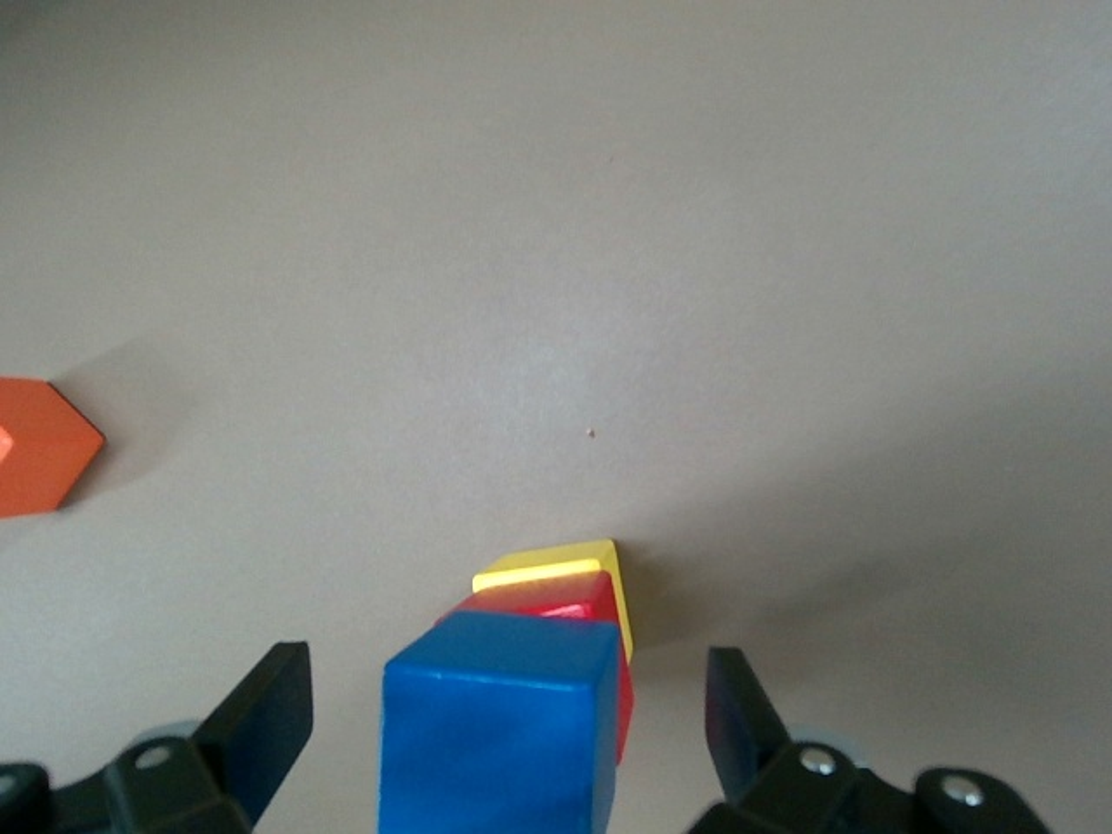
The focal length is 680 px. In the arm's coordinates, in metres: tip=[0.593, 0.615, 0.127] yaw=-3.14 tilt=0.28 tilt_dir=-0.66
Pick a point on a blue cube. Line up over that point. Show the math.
Blue cube: pixel (501, 732)
Where the gripper would land: (516, 664)
Offset right in the picture ≈ 0.001 m
Offset up in the picture ≈ -0.009 m
Picture right, in the arm's axes = (cos(yaw), sin(yaw)) = (cos(-3.14), sin(-3.14)) = (-1.000, -0.002)
Picture up, in the arm's axes = (-sin(yaw), cos(yaw)) = (0.002, -1.000)
Move = offset right · picture right + offset up · picture up = 0.001 · (-1.000, -0.002) + (-0.009) · (0.002, -1.000) = (-0.001, 0.009) m
Goal = tip + move = (0.593, 0.615) + (-0.001, 0.009) = (0.592, 0.624) m
Length of the move = √((-0.001)² + 0.009²) = 0.009 m
Already lined up (within 0.02 m)? 0.009 < 0.02, so yes
